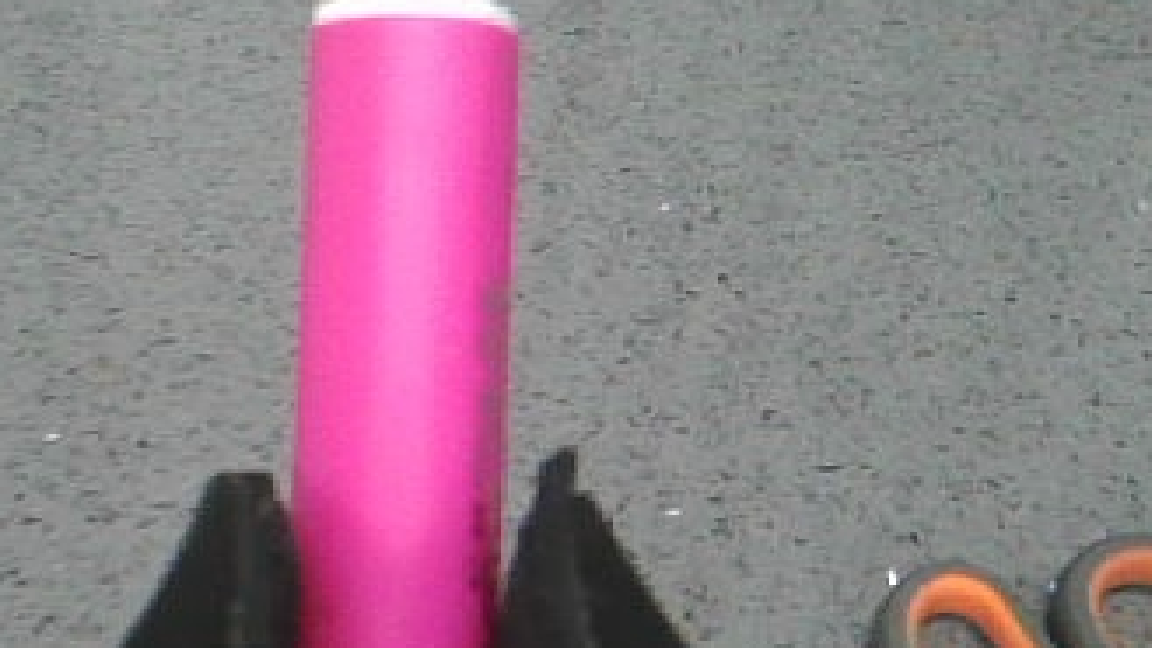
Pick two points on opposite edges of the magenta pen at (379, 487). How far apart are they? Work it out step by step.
Real span ≈ 1.3 cm
Edge pixels: (293, 484), (499, 492)
Span in the image = √((499 - 293)² + (492 - 484)²) = 206 px
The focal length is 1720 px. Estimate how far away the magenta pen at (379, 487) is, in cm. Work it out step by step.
Distance = focal length · real span / span in the image = 1720 · 1.3 / 206 = 10.9 cm
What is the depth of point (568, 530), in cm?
10.5
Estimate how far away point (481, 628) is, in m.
0.11
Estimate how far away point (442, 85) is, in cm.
10.6
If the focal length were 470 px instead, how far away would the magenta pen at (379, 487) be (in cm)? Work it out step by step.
Distance = focal length · real span / span in the image = 470 · 1.3 / 206 = 3.0 cm
